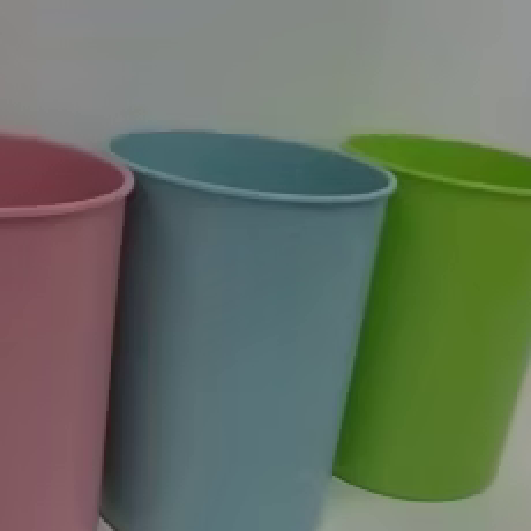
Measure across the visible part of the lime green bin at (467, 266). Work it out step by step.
Actual size ≈ 26.0 cm
Opposite edges: (422, 497), (466, 144)
Size in the image = √((466 - 422)² + (497 - 144)²) = 356 px
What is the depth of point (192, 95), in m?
0.579
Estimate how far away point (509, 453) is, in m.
0.719
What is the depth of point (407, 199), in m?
0.555
